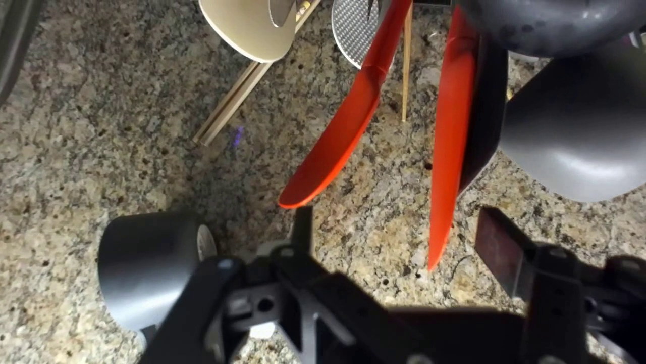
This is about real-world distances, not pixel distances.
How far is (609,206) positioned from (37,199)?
0.498 meters

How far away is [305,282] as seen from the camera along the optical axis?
10.4 cm

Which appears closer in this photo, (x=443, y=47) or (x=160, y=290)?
(x=160, y=290)

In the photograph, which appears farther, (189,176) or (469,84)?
(189,176)

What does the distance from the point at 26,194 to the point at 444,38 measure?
0.411 m

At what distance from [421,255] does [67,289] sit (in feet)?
1.020

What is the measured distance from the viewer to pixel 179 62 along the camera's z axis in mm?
356

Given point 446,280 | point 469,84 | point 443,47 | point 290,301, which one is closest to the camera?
point 290,301

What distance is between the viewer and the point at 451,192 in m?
0.149

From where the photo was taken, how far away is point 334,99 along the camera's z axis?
0.327m

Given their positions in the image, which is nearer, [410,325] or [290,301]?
[410,325]

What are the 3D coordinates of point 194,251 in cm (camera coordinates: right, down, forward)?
(-9.3, 4.8, 26.0)

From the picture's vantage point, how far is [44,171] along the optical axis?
355 millimetres

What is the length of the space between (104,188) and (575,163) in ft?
1.195

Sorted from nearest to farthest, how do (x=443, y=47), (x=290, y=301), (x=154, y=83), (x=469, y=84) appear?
(x=290, y=301) < (x=469, y=84) < (x=443, y=47) < (x=154, y=83)

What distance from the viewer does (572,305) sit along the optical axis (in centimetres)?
8.9

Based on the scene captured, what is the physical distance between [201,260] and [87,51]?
10.34 inches

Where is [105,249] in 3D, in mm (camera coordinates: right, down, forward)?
(-146, 44, 246)

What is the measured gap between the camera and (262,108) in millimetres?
336

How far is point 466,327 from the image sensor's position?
0.090 metres

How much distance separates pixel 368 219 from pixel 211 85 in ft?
0.626

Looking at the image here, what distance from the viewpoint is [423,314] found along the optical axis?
0.095 metres

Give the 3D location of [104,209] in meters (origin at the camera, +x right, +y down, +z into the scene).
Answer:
(-0.203, 0.024, 0.340)
